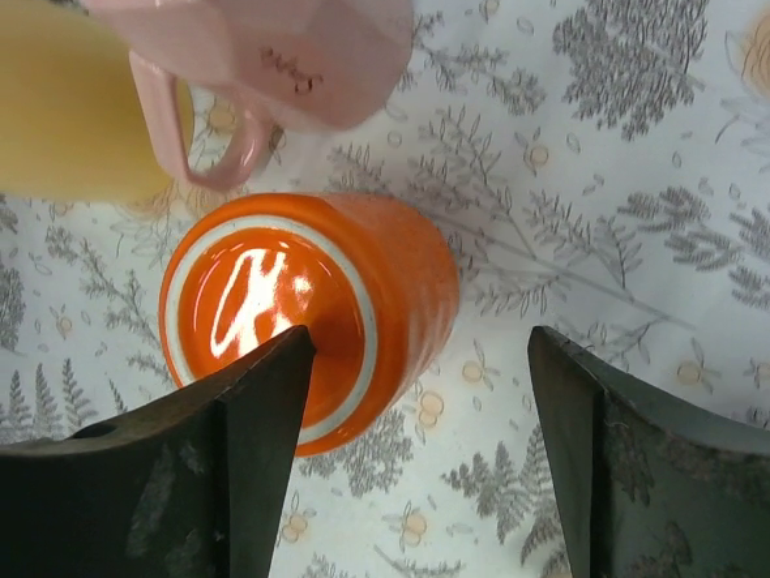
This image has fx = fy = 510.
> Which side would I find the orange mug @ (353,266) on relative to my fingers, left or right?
left
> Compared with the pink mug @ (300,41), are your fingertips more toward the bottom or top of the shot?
bottom
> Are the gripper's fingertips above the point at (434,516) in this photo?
yes
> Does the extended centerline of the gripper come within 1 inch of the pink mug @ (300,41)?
no
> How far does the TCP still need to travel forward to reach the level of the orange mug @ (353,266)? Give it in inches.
0.3
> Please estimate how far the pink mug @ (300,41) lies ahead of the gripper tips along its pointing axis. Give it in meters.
0.068
